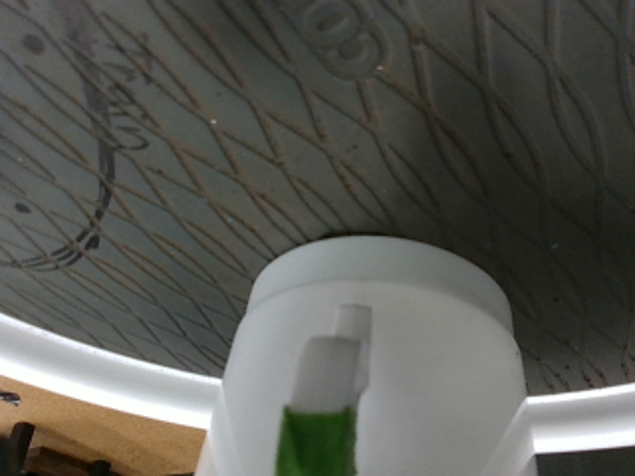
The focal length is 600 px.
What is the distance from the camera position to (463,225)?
0.123m

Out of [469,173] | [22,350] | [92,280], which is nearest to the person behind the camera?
[469,173]

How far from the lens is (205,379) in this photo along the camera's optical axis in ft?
0.625

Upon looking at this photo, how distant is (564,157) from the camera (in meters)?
0.106

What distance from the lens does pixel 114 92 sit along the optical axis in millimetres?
106

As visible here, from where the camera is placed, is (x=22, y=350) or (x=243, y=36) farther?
(x=22, y=350)

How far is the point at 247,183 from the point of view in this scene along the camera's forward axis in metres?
0.121

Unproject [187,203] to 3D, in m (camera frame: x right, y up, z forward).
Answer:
(-0.029, 0.007, 0.127)

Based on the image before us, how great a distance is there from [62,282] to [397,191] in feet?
0.305

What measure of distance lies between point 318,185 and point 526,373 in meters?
0.087

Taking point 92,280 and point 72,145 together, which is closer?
point 72,145

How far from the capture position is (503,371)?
0.121 m

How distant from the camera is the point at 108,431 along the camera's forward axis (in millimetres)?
815

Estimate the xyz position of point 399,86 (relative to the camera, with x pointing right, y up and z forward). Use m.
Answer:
(0.012, 0.024, 0.098)

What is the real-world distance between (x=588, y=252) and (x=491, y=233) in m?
0.020

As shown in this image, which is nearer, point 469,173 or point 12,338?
point 469,173

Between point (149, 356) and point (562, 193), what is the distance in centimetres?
12.8

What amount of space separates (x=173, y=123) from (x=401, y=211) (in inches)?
1.84

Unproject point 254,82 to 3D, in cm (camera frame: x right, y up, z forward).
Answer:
(-1.2, 2.6, 10.1)

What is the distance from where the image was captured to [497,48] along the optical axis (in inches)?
3.59

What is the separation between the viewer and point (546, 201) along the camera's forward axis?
0.115 m

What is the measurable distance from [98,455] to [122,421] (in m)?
0.181

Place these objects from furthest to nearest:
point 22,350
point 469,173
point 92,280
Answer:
point 22,350 > point 92,280 > point 469,173
